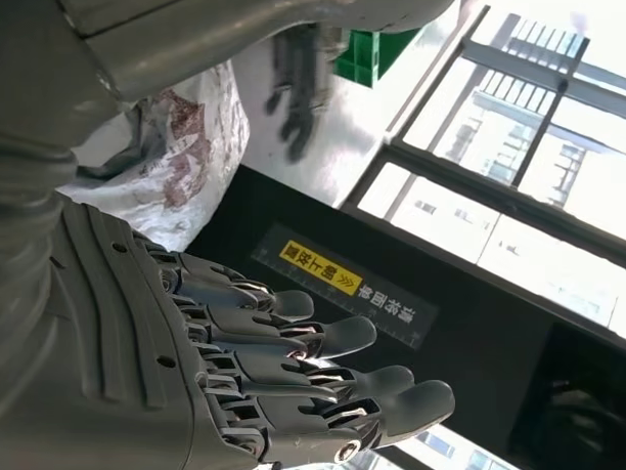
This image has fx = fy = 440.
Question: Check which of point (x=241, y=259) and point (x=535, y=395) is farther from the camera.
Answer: point (x=241, y=259)

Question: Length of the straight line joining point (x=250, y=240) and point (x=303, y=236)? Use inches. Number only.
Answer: 2.4

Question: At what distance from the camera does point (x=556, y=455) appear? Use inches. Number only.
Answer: 14.5

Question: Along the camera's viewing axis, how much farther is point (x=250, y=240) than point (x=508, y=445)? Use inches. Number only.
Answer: 4.9

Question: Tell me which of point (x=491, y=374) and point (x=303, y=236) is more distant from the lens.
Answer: point (x=303, y=236)

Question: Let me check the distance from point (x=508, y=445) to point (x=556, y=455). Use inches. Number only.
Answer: 1.7

